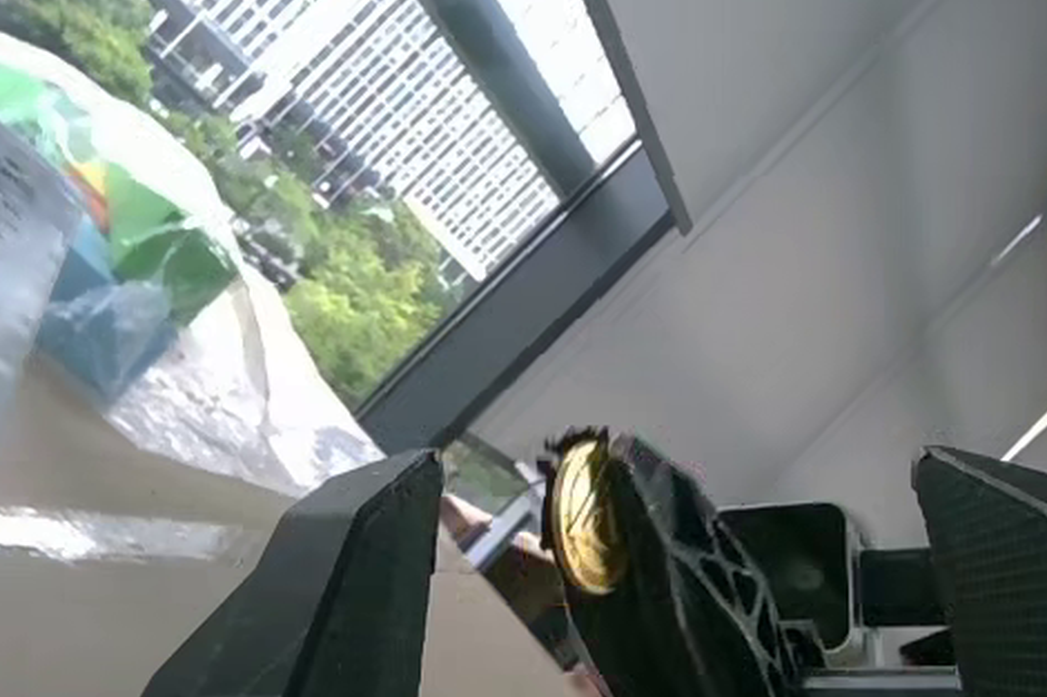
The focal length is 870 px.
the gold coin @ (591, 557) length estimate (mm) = 23
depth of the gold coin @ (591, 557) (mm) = 129
